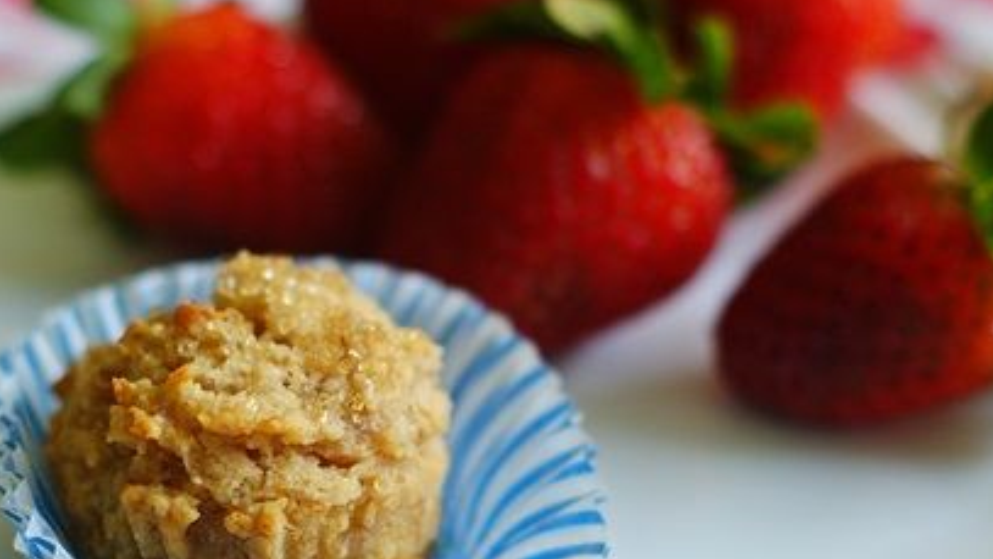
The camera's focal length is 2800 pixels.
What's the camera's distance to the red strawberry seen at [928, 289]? 332 millimeters
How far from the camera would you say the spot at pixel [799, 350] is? 339 millimeters
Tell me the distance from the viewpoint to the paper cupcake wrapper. 318 millimeters
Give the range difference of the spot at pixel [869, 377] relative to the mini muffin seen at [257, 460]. 46 millimeters
